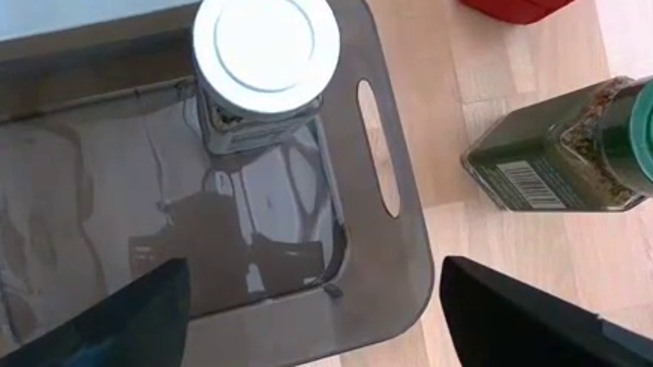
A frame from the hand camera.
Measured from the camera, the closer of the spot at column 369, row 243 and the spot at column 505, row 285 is the spot at column 505, row 285.
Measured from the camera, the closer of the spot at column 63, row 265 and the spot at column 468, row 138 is the spot at column 63, row 265.
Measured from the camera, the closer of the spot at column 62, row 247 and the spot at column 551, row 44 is the spot at column 62, row 247.
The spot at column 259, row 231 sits 25.4 cm from the camera.
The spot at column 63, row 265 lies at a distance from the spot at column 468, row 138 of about 22.9 cm.
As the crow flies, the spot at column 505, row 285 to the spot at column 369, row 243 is 17.7 cm.
